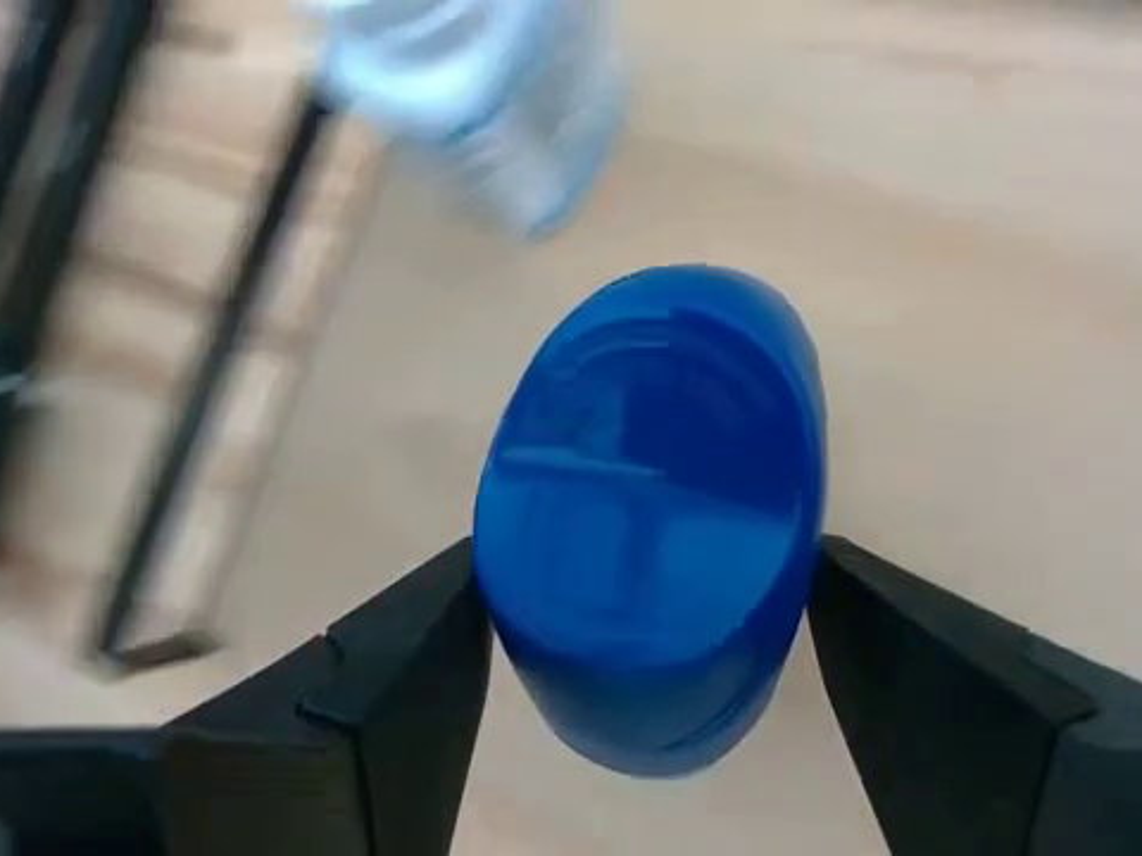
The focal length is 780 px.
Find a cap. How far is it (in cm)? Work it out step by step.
Pixel: (546, 690)
Edge pixels: (480, 489), (818, 545)
Size in pixels = sqrt((818 - 480)^2 + (545 - 489)^2) = 343 px
Physical size: about 3.9 cm
Distance from the camera = focal length * physical size / size in pixels = 780 * 3.9 / 343 = 8.9 cm
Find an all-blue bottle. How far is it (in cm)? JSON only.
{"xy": [653, 536], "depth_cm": 8.4}
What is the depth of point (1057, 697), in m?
0.062
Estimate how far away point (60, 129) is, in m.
0.418
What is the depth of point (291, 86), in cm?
40.5
